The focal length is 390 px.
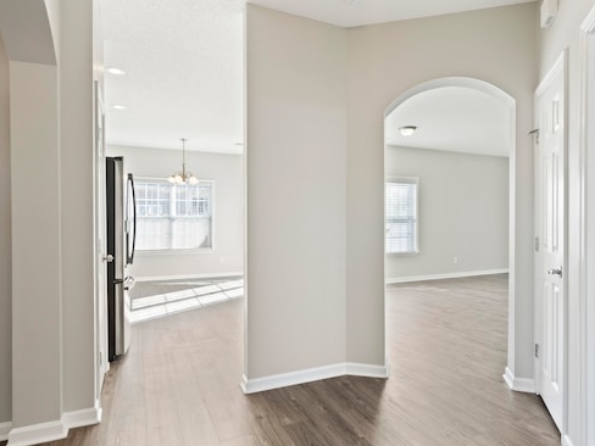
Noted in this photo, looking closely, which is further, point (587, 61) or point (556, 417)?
point (556, 417)

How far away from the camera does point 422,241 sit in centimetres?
808

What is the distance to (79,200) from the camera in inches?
96.2

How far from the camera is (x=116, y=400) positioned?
2786mm

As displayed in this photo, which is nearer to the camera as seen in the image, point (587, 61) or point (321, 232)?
point (587, 61)

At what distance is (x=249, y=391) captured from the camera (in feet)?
9.25

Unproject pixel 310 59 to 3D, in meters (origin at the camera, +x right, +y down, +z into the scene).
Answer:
(0.11, -1.27, 3.01)

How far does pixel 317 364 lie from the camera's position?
3.04 m

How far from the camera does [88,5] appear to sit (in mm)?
2444

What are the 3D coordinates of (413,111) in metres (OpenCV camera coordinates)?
(1.65, -1.58, 5.38)

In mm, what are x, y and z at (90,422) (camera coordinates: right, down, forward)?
(-1234, 1200, 2447)

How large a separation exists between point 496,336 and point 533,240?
1.81m

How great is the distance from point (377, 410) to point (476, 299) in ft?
13.9

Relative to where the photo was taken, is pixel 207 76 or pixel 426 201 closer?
pixel 207 76

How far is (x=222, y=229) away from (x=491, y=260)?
6.30 m

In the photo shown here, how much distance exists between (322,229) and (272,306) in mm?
702

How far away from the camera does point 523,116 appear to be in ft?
8.70

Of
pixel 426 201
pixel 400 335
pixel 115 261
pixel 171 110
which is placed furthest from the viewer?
pixel 426 201

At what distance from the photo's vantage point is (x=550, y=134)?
233 cm

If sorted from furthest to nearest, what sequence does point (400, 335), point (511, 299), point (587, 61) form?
point (400, 335) → point (511, 299) → point (587, 61)

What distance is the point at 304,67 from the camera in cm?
300

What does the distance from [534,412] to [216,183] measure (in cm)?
768

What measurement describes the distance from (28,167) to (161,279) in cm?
644
